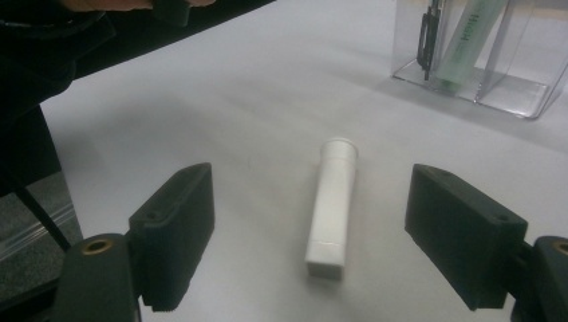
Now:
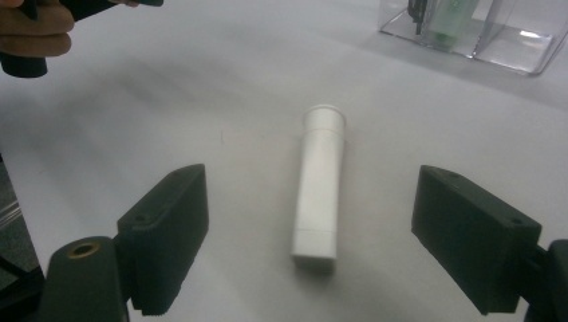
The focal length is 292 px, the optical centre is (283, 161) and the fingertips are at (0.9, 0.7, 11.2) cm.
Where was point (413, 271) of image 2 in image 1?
[413, 282]
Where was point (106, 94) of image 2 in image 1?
[144, 121]
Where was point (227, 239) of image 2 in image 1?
[248, 249]
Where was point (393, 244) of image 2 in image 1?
[396, 259]
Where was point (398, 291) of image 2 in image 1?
[400, 299]
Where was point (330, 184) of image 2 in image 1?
[341, 204]
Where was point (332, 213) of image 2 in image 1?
[343, 228]
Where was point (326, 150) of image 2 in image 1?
[340, 176]
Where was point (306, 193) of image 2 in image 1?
[320, 211]
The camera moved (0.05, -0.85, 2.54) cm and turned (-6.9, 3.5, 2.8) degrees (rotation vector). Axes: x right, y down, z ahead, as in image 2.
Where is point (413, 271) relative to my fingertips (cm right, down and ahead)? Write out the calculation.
Match in image 1: (413, 282)
Lens distortion: small
With the camera's turn undone = (413, 282) rotated by (6.9, -3.5, -2.8) degrees = (392, 235)
Parallax in y = 235 - 271 = -36 px
Pixels from centre = 235 - 161 = 74 px
Depth = (focal length * move down - pixels from centre * move ahead) / parallax = (292 * (-0.85) - 74 * 2.54) / (-36) = (-248.2 - 187.96) / (-36) = -436.16 / (-36) = 12.1 cm
Right of the camera = (x - centre x) * depth / focal length = (413 - 283) * 12.1 / 292 = 5.4 cm
Down from the camera = (y - centre y) * depth / focal length = (271 - 161) * 12.1 / 292 = 4.6 cm
From the fingertips = (right, down, depth) - fingertips = (5.4, 4.6, 12.1) - (0.9, 0.7, 11.2) = (4.5, 3.9, 0.9) cm
Is that point where the fingertips would close? no
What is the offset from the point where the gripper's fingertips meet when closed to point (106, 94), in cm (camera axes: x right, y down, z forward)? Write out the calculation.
Match in image 1: (144, 121)
Lens distortion: small
With the camera's turn undone = (144, 121) rotated by (6.9, -3.5, -2.8) degrees = (115, 90)
Parallax in x = 115 - 106 = 9 px, too small to triangulate
Depth by eye ~ 25.5 cm
Right of the camera ~ -15.6 cm
Down from the camera ~ -5.8 cm
From the fingertips = (right, down, depth) - fingertips = (-15.6, -5.8, 25.5) - (0.9, 0.7, 11.2) = (-16.5, -6.5, 14.3) cm
Is that point where the fingertips would close? no
